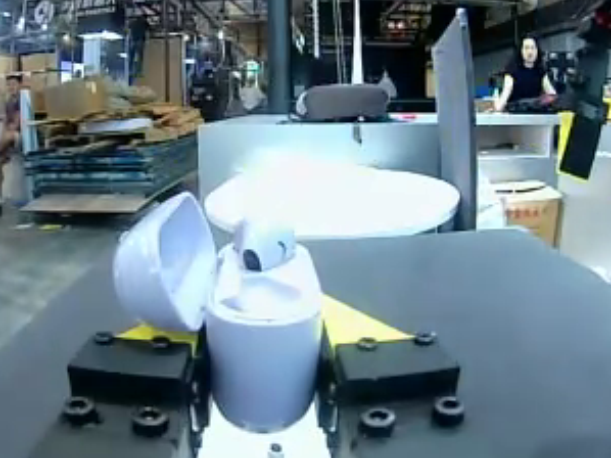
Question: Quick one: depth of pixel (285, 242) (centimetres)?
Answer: 9.9 cm

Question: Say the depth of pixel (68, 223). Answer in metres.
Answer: 2.793 m

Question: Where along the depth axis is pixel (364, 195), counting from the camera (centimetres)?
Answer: 103.6 cm

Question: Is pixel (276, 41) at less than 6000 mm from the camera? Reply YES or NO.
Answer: YES

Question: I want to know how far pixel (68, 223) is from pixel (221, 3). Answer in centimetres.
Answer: 361.8 cm

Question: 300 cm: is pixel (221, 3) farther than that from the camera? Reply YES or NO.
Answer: YES

